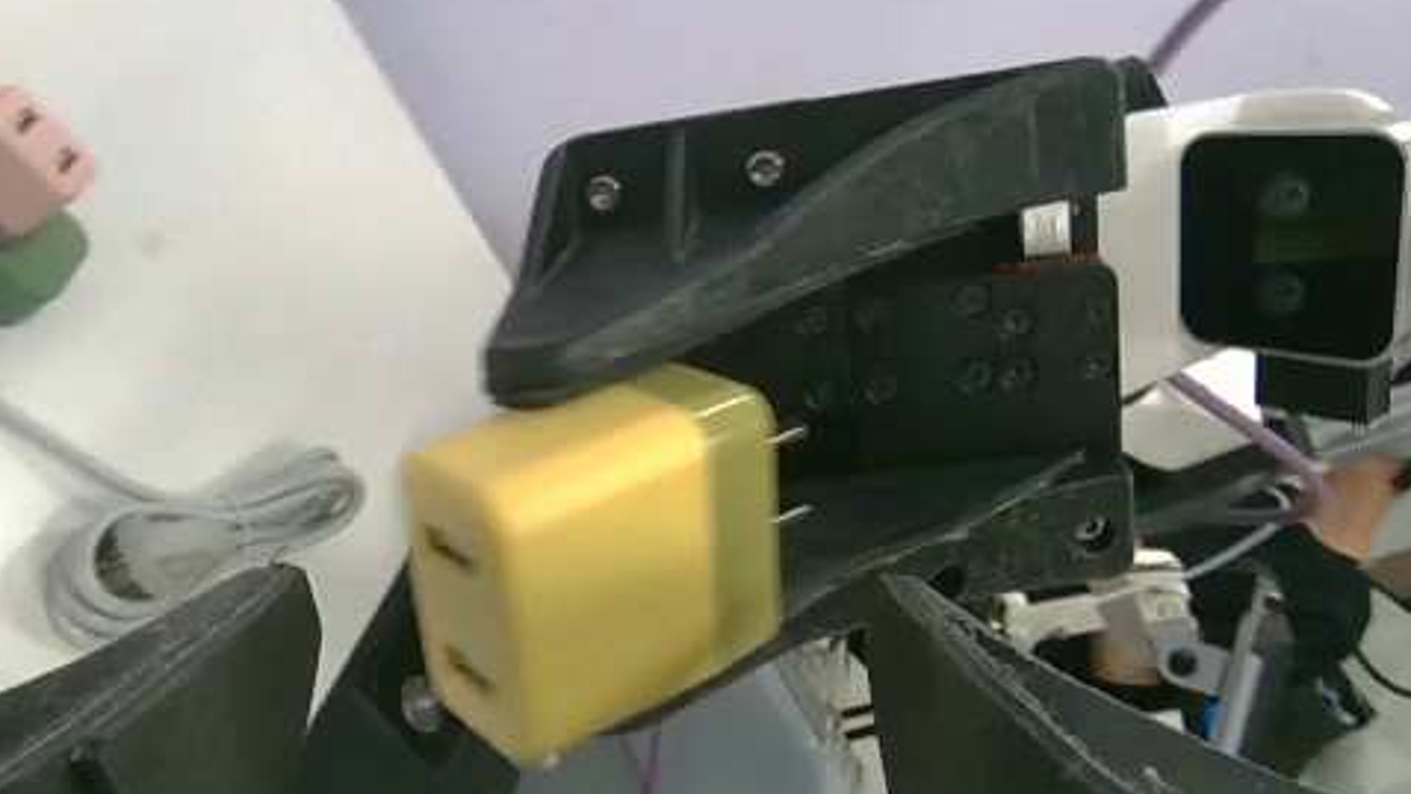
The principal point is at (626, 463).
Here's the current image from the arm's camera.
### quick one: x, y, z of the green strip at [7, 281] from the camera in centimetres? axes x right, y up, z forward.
[-23.5, 6.8, 43.4]

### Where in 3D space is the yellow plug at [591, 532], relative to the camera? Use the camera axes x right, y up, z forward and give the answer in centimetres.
[-0.4, -0.9, 14.2]

